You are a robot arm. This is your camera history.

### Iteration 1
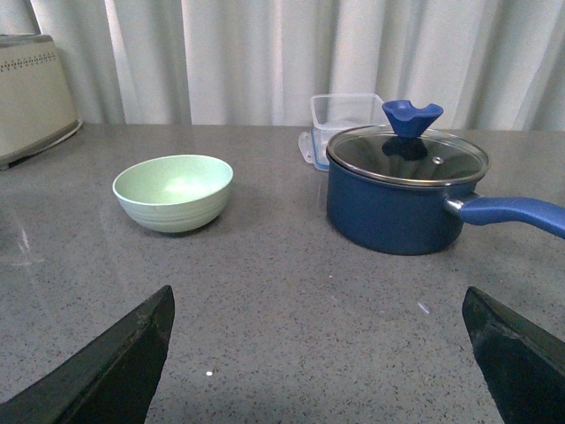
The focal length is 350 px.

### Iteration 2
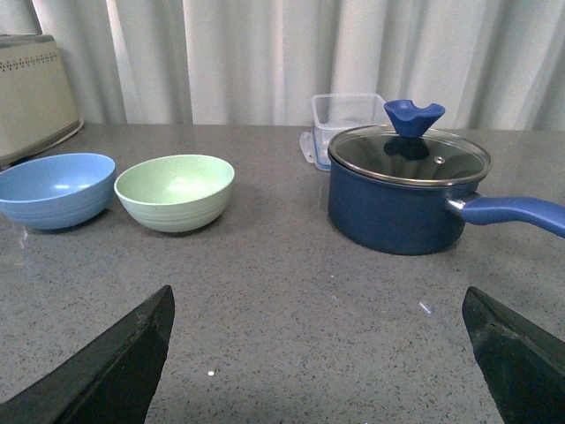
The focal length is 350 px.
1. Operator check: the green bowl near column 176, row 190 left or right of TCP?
For the green bowl near column 176, row 190, it's left.
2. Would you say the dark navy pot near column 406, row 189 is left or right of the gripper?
Right, that's it.
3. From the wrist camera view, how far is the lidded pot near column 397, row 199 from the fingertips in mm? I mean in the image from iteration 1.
My estimate: 254 mm.
